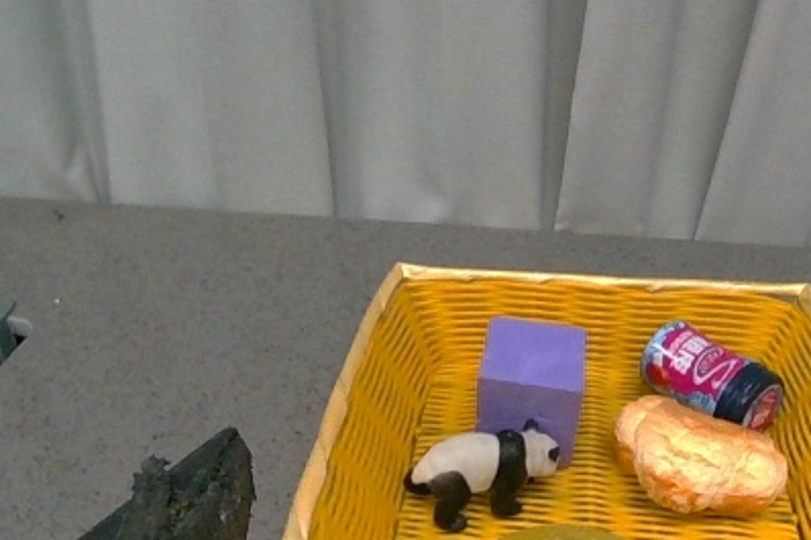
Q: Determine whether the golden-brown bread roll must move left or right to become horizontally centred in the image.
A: Left
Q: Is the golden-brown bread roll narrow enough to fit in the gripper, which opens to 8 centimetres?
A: Yes
